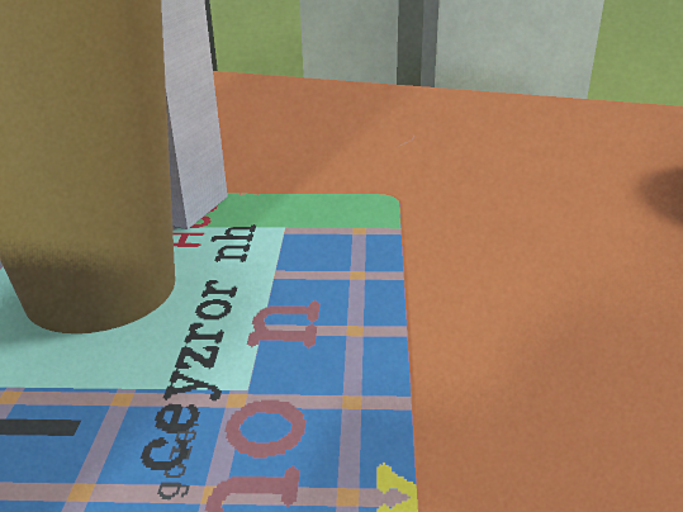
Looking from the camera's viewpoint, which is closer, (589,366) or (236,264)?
(589,366)

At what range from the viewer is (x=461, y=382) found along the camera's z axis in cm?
19.3

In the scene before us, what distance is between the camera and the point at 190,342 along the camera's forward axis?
20.8cm

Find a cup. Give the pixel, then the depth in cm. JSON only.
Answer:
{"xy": [65, 132], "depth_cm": 17.5}

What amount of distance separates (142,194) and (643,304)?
0.525 feet

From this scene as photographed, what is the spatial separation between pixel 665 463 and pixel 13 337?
0.19 metres

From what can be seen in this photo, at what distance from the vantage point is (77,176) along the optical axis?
0.18 metres

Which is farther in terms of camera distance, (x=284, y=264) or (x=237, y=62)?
(x=237, y=62)

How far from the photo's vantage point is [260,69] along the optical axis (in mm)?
2779

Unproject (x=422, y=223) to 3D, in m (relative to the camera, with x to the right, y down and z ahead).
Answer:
(0.032, -0.013, 0.272)

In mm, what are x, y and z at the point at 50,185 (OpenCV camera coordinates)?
(-76, -18, 182)

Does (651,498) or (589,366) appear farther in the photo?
(589,366)

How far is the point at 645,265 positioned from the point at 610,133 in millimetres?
127

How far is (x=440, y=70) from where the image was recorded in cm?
109.0

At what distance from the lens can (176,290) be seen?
23.2cm

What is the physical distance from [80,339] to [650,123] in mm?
297

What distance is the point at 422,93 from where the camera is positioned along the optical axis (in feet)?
1.33

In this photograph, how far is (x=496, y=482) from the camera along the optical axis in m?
0.16
